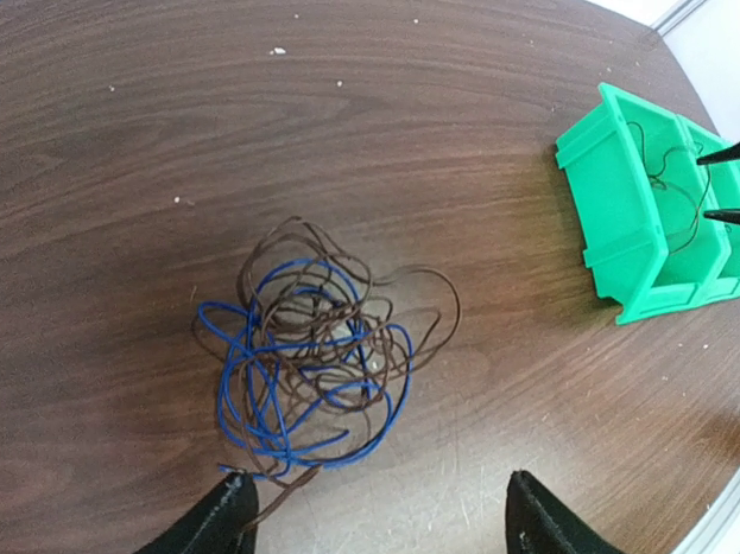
### From the camera's point of view, is the point at x=324, y=361 more than 10 cm away?
yep

### What's the distance to the point at x=558, y=274 from the camera position in centimetres? A rough figure will do. Reply in plain English.
28 cm from the camera.

### From the camera's point of view, which is nearer: the point at x=191, y=21 or the point at x=221, y=440? Reply in plain English.
the point at x=221, y=440

### What depth does the camera see the point at x=160, y=375 at in centimetres? A rough figure will do. Reply in plain English.
I'd say 19 cm.

### The point at x=511, y=89: less than 20 cm from camera?
nope

### Give me the depth of the point at x=402, y=128. Give it in centimetres. A rough figure will do. Reply in plain English.
28 cm from the camera.

